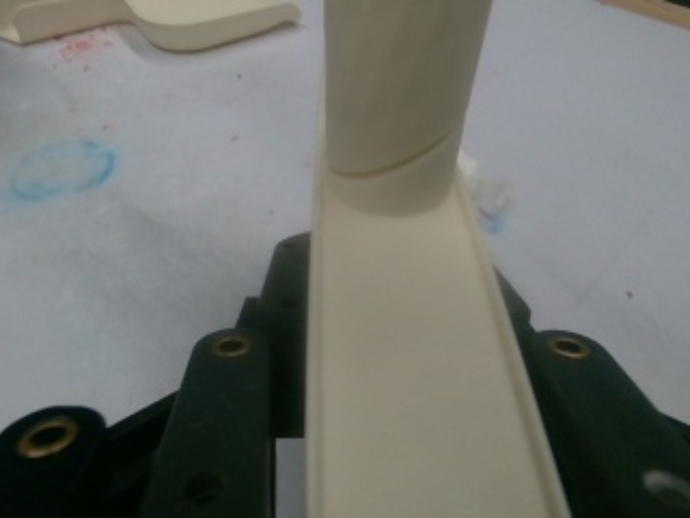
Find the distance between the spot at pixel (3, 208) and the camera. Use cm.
Estimated at 21.0 cm.
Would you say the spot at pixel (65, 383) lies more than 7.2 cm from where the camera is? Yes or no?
Yes
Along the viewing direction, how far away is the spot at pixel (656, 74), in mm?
It's 301 mm away.
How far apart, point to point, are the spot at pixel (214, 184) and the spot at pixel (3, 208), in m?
I get 0.096 m.
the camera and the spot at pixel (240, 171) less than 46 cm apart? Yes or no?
Yes
